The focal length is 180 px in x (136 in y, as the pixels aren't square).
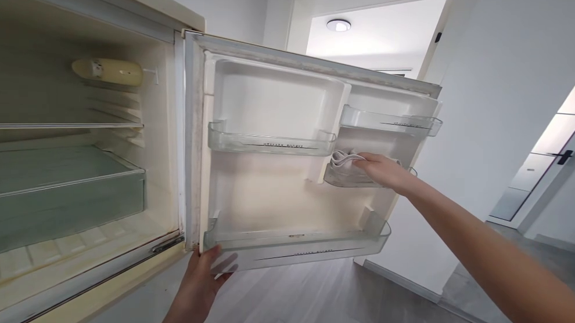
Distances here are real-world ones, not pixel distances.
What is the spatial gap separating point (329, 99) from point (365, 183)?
221 mm

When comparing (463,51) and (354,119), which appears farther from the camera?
(463,51)

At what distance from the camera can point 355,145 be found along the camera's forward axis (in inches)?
15.20

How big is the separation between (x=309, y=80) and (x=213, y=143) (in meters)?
0.223

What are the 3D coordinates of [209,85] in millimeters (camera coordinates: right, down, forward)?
(-104, -136, 237)

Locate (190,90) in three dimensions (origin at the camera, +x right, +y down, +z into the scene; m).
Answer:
(-0.153, -0.151, 0.283)

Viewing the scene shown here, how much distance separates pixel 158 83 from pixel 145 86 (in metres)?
0.056

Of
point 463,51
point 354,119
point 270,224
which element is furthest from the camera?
point 463,51

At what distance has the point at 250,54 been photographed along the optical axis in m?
0.264

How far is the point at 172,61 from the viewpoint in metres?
0.302

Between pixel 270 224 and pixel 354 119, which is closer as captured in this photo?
pixel 354 119

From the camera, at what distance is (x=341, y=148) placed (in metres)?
0.385

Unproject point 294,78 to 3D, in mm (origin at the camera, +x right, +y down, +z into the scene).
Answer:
(13, -199, 303)

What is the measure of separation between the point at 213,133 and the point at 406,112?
402 millimetres

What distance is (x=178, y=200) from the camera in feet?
1.511

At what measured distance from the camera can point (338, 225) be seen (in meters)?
0.522

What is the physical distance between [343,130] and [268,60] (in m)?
0.223

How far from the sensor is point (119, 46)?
35.4 centimetres

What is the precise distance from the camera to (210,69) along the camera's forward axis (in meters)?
0.227

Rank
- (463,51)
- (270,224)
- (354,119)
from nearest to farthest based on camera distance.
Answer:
(354,119) < (270,224) < (463,51)

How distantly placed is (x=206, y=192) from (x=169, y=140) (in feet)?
0.554

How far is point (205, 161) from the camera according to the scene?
0.302m
